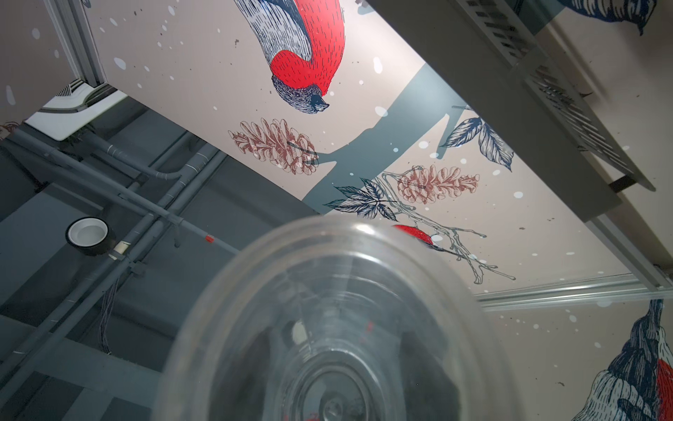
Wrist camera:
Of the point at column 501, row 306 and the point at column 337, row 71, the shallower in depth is the point at column 337, row 71.
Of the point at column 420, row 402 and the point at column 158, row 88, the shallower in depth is the point at column 420, row 402.
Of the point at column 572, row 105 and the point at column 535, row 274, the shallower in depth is the point at column 572, row 105.
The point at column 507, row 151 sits 41.9 centimetres from the camera.
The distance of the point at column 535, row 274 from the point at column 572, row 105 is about 56.2 centimetres.
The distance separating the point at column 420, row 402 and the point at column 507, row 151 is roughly 46.6 centimetres.
